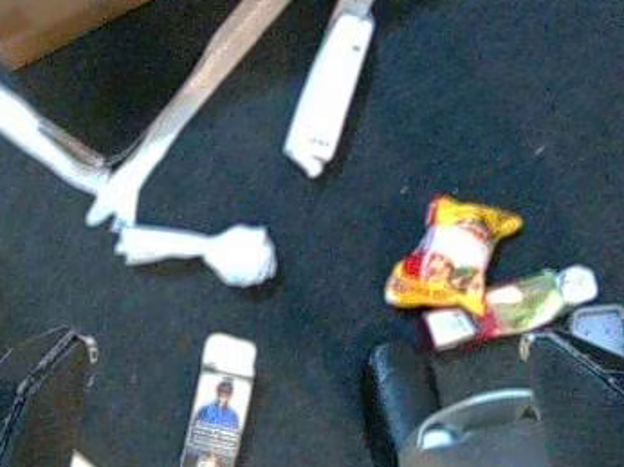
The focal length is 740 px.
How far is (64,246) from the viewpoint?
0.653 meters

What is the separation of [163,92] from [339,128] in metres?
0.165

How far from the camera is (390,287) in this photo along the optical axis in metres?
0.656

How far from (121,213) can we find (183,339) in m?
0.128

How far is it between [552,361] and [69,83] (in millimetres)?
626

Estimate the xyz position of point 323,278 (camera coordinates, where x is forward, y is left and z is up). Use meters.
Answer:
(0.663, -0.010, -0.040)

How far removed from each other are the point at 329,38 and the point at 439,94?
0.373ft

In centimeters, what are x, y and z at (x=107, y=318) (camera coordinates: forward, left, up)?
(65.2, 18.7, -7.7)

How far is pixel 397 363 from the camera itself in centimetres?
65.8

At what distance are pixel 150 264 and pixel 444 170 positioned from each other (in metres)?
0.281

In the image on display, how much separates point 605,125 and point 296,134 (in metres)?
0.286

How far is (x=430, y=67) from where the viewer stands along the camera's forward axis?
68.0cm

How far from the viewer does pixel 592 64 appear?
69.2 cm

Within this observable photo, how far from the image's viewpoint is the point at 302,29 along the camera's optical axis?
2.212ft

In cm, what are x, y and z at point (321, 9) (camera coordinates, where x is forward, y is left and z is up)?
(67.6, -0.8, 20.6)

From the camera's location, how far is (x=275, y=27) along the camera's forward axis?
673 mm

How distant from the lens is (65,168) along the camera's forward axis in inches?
25.81

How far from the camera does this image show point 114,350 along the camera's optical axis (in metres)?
0.651
